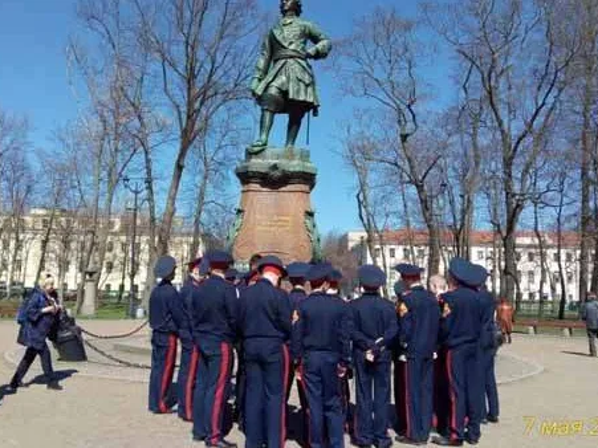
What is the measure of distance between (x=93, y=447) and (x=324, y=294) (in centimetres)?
271

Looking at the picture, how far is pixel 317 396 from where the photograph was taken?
6131mm

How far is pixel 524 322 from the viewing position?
1082 inches

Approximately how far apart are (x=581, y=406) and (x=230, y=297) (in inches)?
237

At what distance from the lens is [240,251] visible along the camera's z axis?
11.4m

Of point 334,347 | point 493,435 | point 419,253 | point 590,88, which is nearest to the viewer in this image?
point 334,347

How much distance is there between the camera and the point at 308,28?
1216 centimetres

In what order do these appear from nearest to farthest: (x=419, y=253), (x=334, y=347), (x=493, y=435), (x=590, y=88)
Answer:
(x=334, y=347) → (x=493, y=435) → (x=590, y=88) → (x=419, y=253)

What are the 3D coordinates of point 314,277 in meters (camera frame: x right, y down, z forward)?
(0.16, 0.54, 6.40)

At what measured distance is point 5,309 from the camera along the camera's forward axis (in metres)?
28.0

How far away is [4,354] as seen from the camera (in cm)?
1335

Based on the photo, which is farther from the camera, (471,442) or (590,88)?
(590,88)

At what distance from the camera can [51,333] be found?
1027 centimetres

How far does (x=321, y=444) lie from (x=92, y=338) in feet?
41.2

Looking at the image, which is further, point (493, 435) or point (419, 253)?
point (419, 253)

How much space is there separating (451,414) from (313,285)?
7.04 feet

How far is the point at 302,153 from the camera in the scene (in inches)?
470

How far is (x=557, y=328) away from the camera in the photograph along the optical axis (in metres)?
28.3

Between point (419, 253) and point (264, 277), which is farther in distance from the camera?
point (419, 253)

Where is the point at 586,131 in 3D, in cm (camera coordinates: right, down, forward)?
(1296, -415, 2916)

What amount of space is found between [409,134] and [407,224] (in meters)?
13.9

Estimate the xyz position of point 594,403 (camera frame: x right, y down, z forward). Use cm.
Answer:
(450, 274, 985)

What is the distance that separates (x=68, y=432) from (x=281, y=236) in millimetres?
5402
